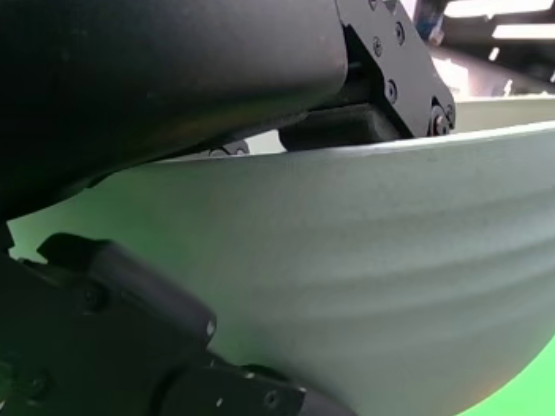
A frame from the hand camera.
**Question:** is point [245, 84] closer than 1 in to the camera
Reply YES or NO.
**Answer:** NO

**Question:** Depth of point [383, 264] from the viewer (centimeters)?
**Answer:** 9.8 cm

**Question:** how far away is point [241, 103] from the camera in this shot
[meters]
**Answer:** 0.066 m

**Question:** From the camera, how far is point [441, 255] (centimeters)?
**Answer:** 9.7 cm

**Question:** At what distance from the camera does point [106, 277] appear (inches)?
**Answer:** 3.0 in

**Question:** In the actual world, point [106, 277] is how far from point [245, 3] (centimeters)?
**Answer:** 3.5 cm

